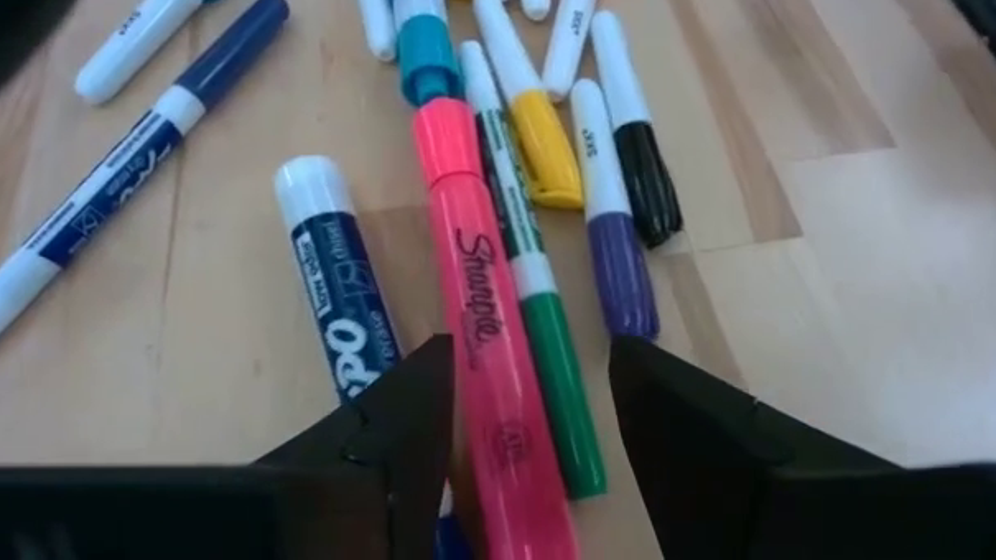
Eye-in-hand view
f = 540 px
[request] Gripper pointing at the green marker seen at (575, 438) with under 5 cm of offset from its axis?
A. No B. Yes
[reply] B. Yes
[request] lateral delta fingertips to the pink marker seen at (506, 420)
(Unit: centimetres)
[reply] left 0.6 cm
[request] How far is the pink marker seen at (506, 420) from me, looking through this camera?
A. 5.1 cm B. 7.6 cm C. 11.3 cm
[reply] C. 11.3 cm
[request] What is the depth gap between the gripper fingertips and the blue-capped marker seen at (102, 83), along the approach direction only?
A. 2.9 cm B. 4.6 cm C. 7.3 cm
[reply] C. 7.3 cm
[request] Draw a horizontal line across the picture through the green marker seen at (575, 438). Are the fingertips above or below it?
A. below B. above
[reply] B. above
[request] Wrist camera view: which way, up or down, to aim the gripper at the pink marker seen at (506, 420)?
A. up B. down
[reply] B. down
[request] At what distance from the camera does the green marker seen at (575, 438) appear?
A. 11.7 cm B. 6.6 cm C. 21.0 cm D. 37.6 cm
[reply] A. 11.7 cm
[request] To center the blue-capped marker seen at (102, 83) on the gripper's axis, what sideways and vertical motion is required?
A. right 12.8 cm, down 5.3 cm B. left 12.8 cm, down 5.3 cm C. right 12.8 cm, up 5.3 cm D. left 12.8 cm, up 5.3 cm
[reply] D. left 12.8 cm, up 5.3 cm
